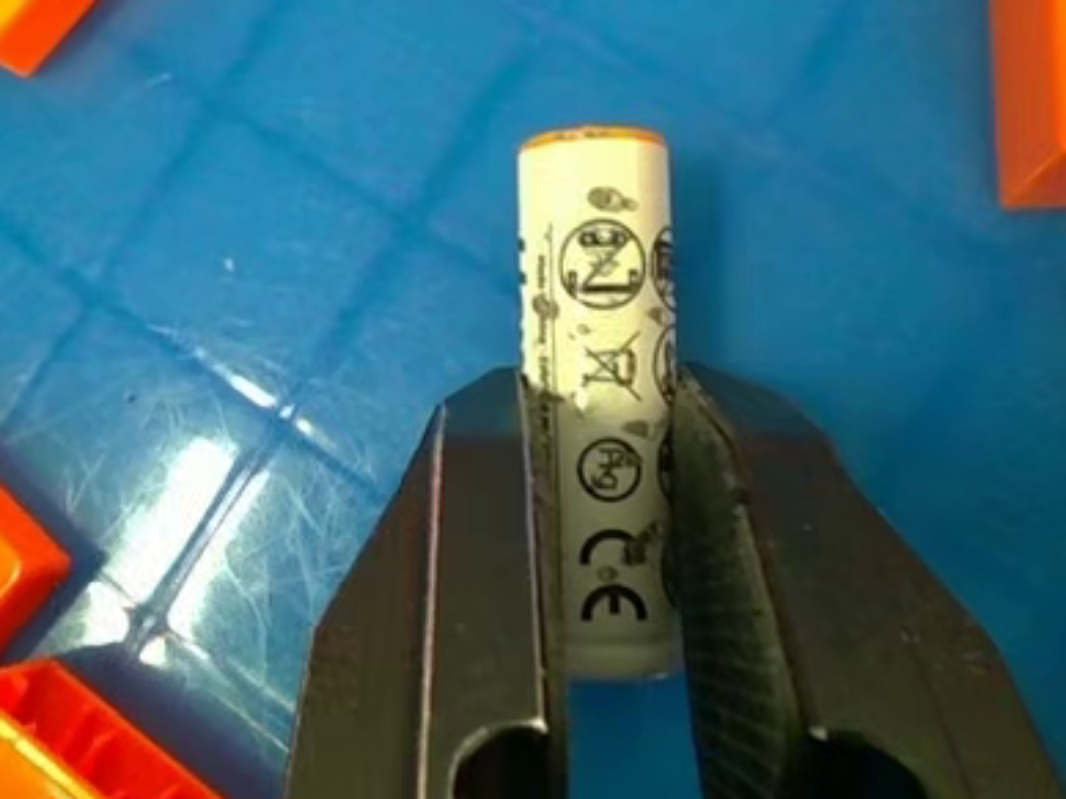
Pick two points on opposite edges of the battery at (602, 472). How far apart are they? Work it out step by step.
Physical span ≈ 4.7 cm
Edge pixels: (594, 127), (607, 676)
Span in pixels = √((607 − 594)² + (676 − 127)²) = 549 px
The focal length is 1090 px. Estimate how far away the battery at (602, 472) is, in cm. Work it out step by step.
Distance from the camera = focal length × physical span / span in pixels = 1090 × 4.7 / 549 = 9.3 cm
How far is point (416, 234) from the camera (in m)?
0.118
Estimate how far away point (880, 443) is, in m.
0.104
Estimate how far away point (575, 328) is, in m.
0.093
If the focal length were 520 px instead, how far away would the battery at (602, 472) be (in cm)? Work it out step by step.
Distance from the camera = focal length × physical span / span in pixels = 520 × 4.7 / 549 = 4.5 cm
